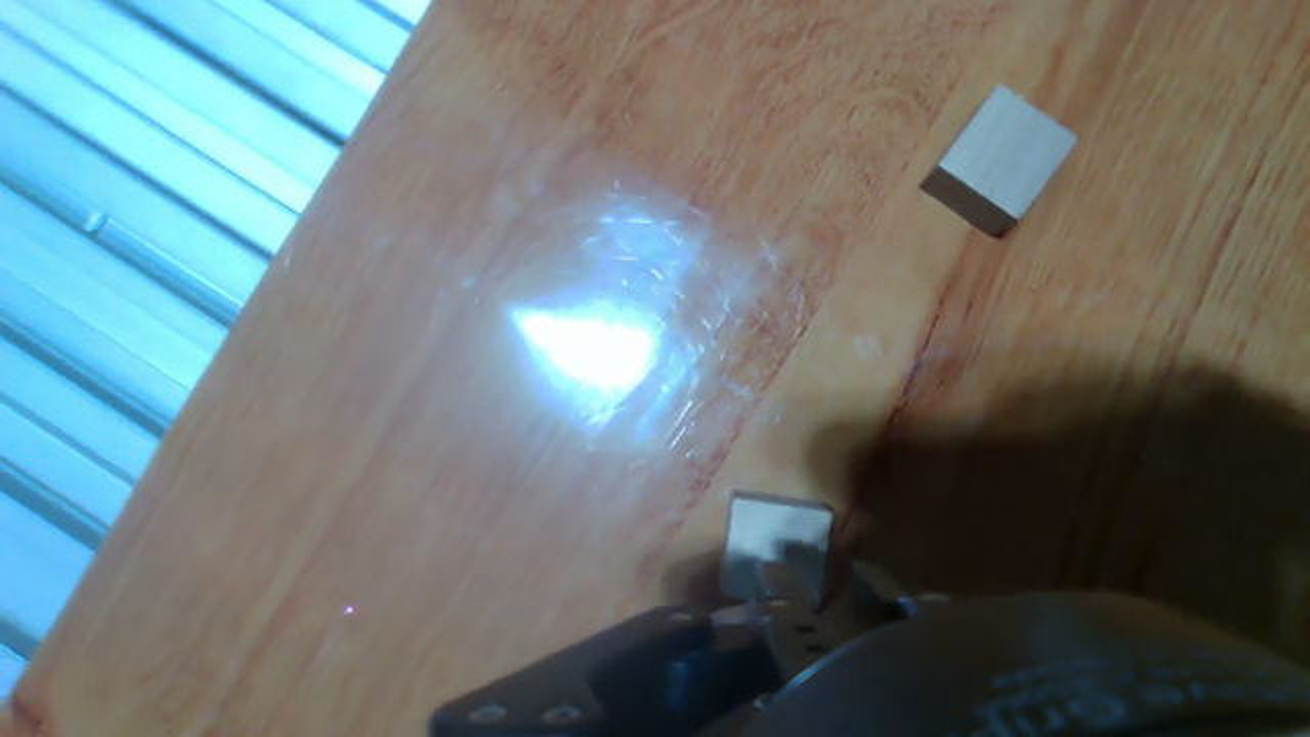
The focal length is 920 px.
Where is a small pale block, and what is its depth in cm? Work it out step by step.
Position in the image: (993, 172)
Opposite edges: (960, 216), (1037, 111)
Apparent size = √((1037 - 960)² + (216 - 111)²) = 130 px
Actual size ≈ 3.9 cm
Distance = focal length · actual size / apparent size = 920 · 3.9 / 130 = 27.6 cm
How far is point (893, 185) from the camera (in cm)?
30.8
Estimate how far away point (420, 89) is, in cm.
31.5
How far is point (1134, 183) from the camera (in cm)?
30.5
